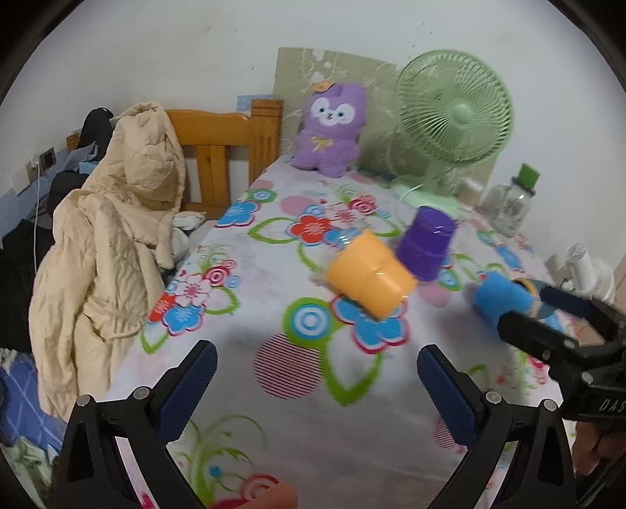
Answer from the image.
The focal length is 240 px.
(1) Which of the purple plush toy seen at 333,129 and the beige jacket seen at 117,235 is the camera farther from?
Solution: The purple plush toy is further.
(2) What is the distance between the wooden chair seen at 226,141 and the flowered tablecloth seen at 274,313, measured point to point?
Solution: About 50.4 cm, straight-line.
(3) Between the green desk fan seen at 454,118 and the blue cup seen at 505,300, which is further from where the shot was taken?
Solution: The farther one is the green desk fan.
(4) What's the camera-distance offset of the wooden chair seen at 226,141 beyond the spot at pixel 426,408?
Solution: Around 34.2 cm deeper.
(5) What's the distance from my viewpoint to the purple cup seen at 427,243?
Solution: 25.1 cm, roughly.
